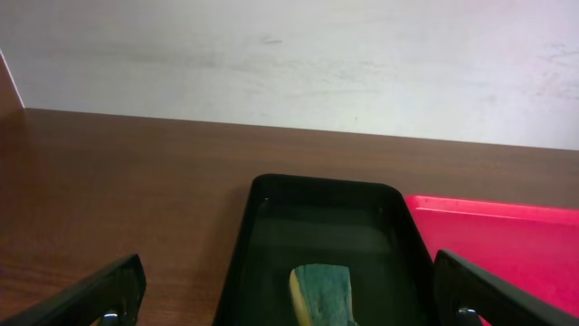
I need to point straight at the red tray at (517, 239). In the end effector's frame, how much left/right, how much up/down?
Move the gripper 29.0 centimeters right and 17.8 centimeters down.
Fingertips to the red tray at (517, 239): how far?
It's 40.6 centimeters.
